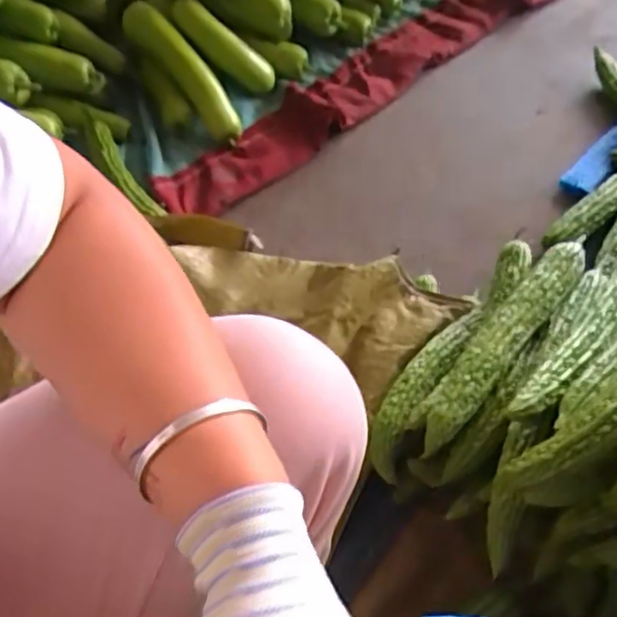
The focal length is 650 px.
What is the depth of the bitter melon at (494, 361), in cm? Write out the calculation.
Endpoints: (579, 242), (423, 446)
Real span ≈ 28.3 cm
Span in the image = √((579 - 423)² + (446 - 242)²) = 257 px
Depth = focal length × real span / span in the image = 650 × 28.3 / 257 = 71.6 cm
